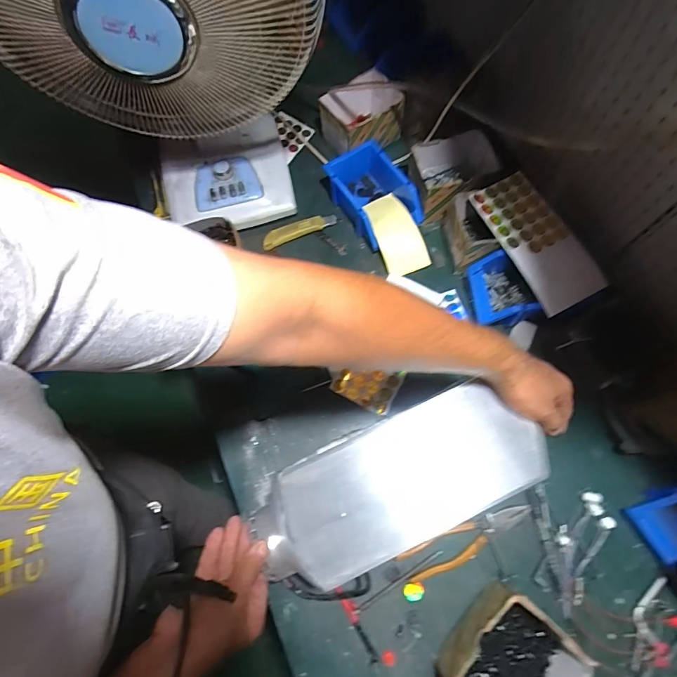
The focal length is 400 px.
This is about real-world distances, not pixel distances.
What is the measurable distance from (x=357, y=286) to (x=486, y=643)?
511mm

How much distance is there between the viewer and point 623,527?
0.592 metres

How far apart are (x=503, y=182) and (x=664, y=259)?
0.269 meters

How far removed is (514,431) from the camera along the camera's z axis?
0.443 metres

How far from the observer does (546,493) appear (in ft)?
1.984

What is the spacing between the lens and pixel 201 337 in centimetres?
22.5

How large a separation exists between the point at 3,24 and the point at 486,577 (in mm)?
914

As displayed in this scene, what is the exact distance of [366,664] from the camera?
1.776ft

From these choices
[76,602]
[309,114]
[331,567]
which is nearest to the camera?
[76,602]

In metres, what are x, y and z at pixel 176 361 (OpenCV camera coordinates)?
(-0.093, 0.013, 0.228)

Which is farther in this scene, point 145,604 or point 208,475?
point 208,475

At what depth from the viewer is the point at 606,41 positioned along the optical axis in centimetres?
57.1

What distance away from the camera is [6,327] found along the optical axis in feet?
0.525

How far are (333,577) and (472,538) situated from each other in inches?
10.67

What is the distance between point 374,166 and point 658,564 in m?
0.793

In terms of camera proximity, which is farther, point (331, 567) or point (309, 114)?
point (309, 114)

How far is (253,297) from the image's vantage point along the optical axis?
0.247 meters

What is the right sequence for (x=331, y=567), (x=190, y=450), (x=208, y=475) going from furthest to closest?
(x=208, y=475) > (x=190, y=450) > (x=331, y=567)

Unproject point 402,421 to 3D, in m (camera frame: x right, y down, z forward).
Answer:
(0.074, 0.096, 0.463)

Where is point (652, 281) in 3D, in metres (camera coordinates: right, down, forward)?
(0.477, -0.087, 0.606)

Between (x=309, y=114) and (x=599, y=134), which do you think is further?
(x=309, y=114)

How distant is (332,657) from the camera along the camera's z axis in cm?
54.5

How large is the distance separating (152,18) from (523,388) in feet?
1.811
